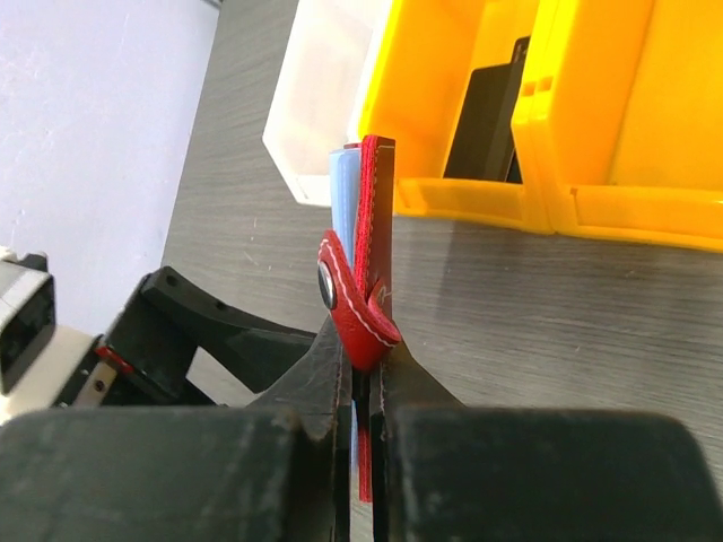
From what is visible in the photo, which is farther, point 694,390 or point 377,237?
point 694,390

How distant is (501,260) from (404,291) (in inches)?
3.17

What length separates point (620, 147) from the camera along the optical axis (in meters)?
0.261

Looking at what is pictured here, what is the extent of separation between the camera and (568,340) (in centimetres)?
26.6

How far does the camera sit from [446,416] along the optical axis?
0.034 metres

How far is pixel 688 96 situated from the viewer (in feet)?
0.793

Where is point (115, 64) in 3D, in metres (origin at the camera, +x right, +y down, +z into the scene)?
(-0.358, -0.301, 0.717)

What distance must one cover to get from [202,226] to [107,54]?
1.015 feet

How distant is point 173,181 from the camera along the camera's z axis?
0.741 meters

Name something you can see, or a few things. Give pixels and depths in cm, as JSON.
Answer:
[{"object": "red cover", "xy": [376, 216], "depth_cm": 11.9}]

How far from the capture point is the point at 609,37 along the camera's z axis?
234 mm

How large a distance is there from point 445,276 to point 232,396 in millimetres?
284

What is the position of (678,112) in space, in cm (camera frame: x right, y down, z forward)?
(16.2, -8.1, 24.4)

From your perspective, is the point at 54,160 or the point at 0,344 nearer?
the point at 0,344

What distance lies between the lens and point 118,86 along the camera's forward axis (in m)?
0.720

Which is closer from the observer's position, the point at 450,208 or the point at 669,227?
the point at 669,227

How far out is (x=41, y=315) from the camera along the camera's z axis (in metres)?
0.214

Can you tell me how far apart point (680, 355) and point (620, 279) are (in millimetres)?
47
